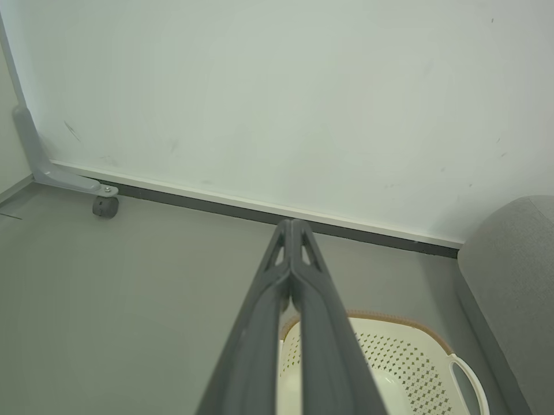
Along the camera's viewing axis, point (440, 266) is 80 cm out.
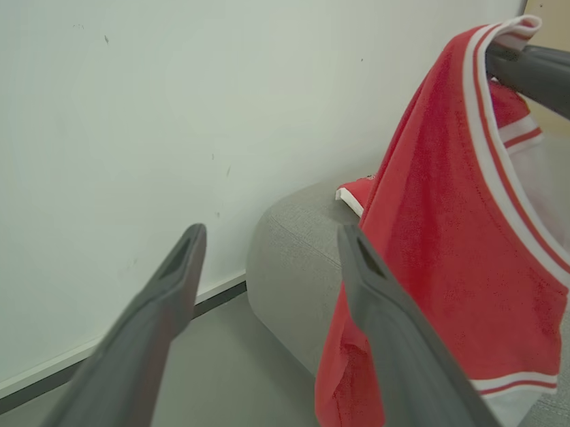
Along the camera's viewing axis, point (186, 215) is 66 cm out.
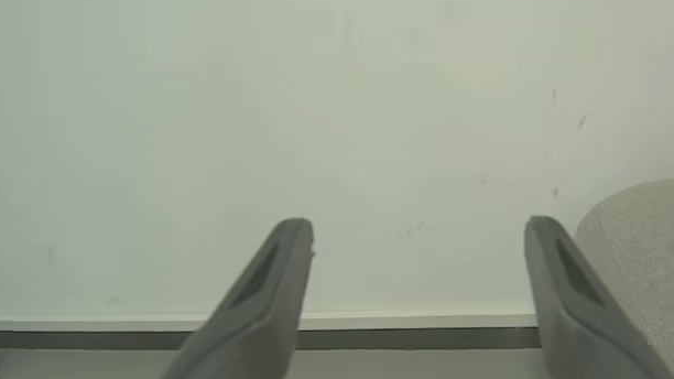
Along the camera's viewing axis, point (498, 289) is 71 cm out.
